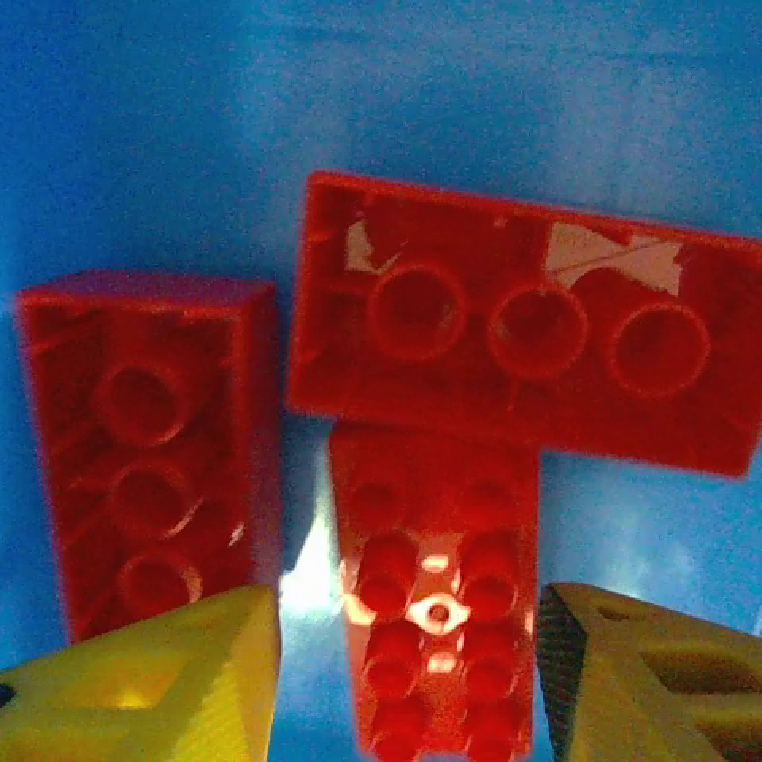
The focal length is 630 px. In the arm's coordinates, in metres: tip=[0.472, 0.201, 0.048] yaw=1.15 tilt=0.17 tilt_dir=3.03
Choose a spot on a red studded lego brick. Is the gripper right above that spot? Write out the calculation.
Red studded lego brick: at (435, 596)
Going straight down, the gripper lands at: (409, 603)
Error right in the image: about 0.004 m
Error up in the image: about -0.001 m
Image right, in the arm's axes = (cos(yaw), sin(yaw)) = (cos(1.15), sin(1.15)) = (0.408, 0.913)
Image up, in the arm's axes = (-sin(yaw), cos(yaw)) = (-0.913, 0.408)
Move = error right * image right + error up * image up = 0.004 * (0.408, 0.913) + (-0.001) * (-0.913, 0.408) = (0.003, 0.003) m
New position = tip + move = (0.472, 0.201) + (0.003, 0.003) = (0.475, 0.204) m
Distance to move = sqrt(0.003^2 + 0.003^2) = 0.004 m
Lined up (within 0.02 m)? 0.004 < 0.02, so yes
